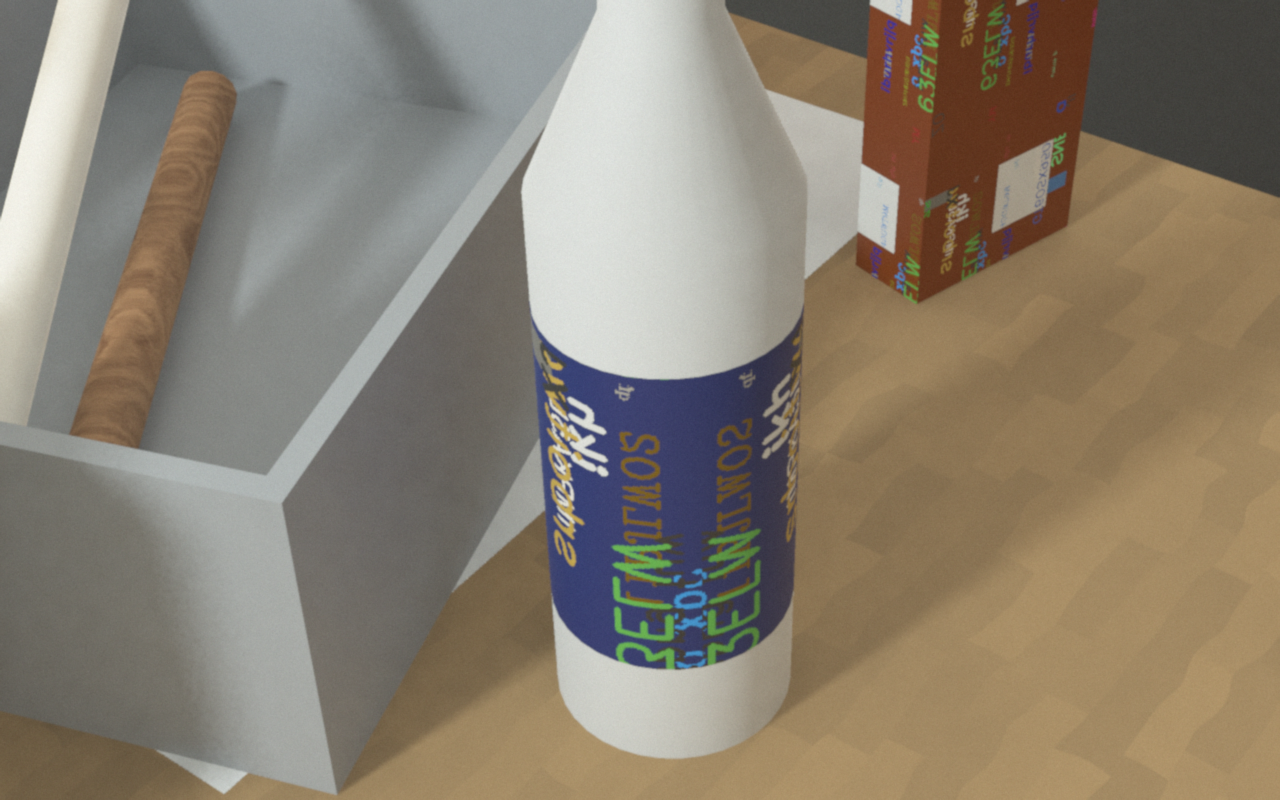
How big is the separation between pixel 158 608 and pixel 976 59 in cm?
36.7

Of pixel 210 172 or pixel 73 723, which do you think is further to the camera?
pixel 210 172

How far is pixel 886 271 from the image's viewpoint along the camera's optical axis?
30.83 inches

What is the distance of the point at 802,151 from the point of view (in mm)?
872

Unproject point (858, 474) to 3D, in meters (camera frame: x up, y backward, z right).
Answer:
(-0.027, -0.696, 0.080)

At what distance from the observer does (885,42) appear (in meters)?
0.725

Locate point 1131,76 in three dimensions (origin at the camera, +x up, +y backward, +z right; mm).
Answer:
(393, -2313, 597)

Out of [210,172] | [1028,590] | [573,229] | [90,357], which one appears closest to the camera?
[573,229]

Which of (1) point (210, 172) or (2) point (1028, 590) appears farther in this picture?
(1) point (210, 172)

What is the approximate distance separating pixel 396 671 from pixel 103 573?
0.106 metres

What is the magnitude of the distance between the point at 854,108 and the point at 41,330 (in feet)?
1.335

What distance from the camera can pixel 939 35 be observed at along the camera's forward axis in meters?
0.700

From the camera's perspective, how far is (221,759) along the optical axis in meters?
0.593

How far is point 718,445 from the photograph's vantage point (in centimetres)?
51.7

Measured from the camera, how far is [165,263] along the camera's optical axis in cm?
76.7

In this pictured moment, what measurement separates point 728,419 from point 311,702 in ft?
0.506

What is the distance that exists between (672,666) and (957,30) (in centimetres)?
27.8

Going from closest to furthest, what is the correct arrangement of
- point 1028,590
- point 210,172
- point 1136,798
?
point 1136,798
point 1028,590
point 210,172

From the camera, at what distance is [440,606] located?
64.4 cm

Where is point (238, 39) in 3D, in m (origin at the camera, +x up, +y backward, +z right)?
(0.173, -0.917, -0.193)

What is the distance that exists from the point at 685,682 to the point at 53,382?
1.025 ft

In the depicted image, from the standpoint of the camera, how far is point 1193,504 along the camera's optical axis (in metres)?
0.679

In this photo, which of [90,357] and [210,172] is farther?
[210,172]
